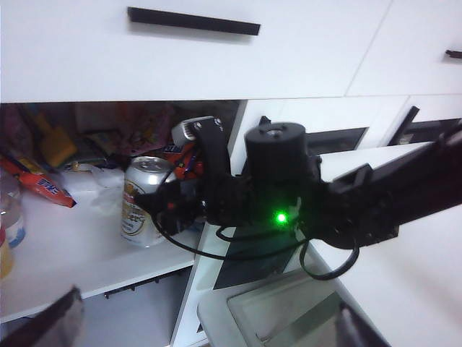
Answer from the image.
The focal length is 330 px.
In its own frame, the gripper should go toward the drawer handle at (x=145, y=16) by 3in to the left and 2in up.
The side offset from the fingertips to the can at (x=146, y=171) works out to 4in to the left.
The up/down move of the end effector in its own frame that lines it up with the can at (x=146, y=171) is 5in down.
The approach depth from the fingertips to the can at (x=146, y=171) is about 12in.
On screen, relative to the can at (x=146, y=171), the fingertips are lower.
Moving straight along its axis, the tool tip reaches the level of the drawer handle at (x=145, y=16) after 12in.
